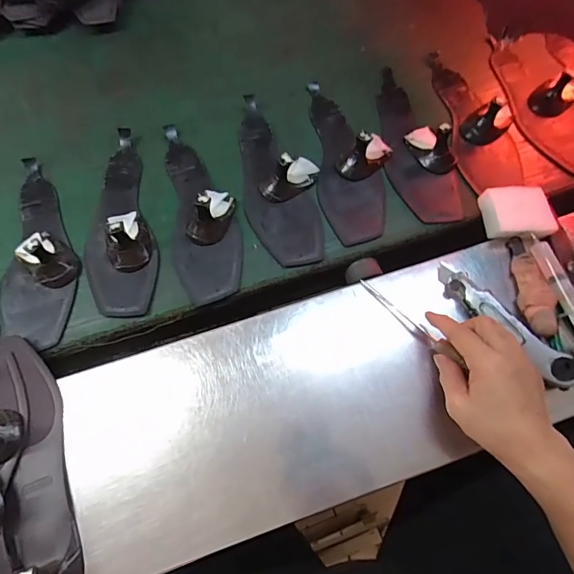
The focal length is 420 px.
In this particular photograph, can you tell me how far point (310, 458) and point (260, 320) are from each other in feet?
0.479

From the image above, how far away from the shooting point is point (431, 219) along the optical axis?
1.687ft

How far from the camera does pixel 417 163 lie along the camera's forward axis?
549 mm

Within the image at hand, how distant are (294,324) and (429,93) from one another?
407 millimetres

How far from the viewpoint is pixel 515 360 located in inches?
13.84

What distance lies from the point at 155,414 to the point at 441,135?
1.524 ft

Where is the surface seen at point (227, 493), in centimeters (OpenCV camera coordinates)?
(-5.5, 19.0, 39.0)

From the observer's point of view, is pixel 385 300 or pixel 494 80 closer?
pixel 385 300

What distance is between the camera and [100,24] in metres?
0.653

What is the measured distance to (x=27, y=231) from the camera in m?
0.515

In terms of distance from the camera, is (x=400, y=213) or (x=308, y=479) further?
(x=400, y=213)

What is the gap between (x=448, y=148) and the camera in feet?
1.779

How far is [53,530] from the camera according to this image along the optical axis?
0.372 m

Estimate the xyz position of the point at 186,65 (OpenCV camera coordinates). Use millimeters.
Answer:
(-152, -335, 625)

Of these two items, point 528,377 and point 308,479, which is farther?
point 308,479

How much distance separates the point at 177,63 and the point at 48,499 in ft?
1.937

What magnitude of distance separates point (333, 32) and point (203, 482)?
0.666 meters

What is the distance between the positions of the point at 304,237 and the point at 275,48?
33.1 centimetres

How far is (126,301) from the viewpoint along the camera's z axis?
475 mm

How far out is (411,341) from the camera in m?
0.442

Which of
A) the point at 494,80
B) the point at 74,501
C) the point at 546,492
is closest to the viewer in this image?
the point at 546,492

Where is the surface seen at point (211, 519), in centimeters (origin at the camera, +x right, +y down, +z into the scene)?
(-6.8, 20.8, 38.1)

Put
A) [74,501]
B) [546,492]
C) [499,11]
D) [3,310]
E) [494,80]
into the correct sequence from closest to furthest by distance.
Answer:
1. [546,492]
2. [74,501]
3. [3,310]
4. [499,11]
5. [494,80]
